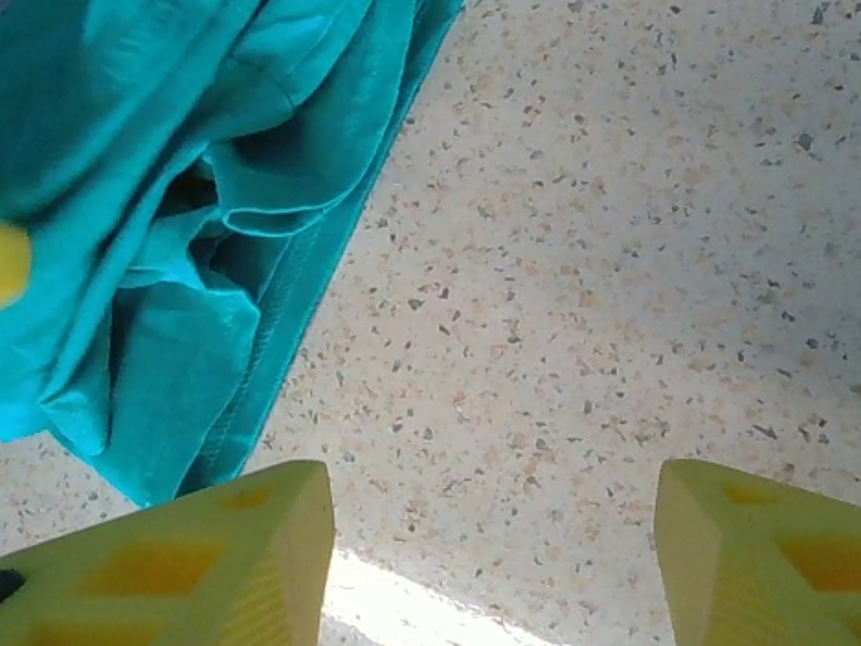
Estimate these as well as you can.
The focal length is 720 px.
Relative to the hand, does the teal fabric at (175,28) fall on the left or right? Left
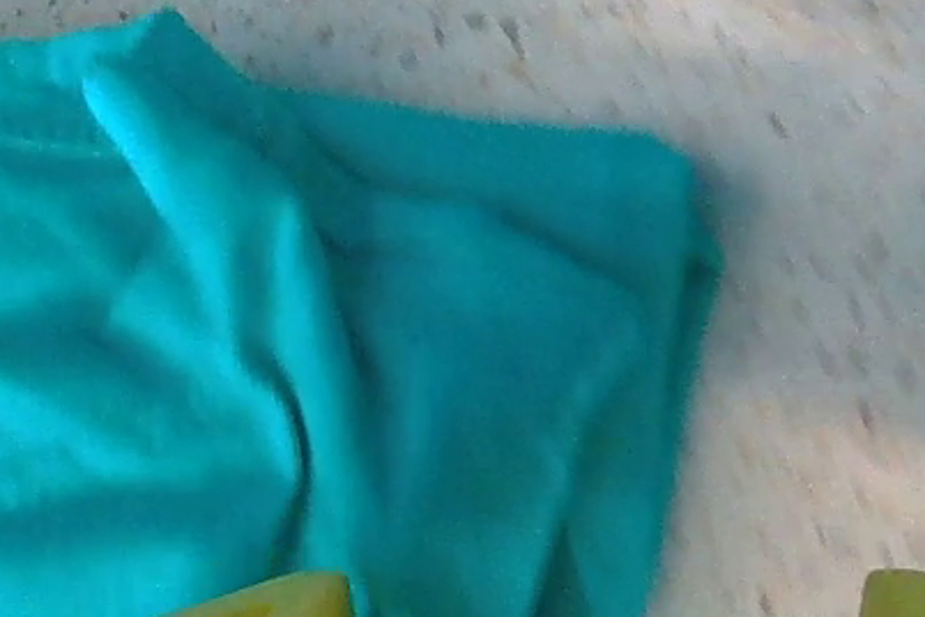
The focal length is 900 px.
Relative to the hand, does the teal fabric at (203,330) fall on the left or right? Left
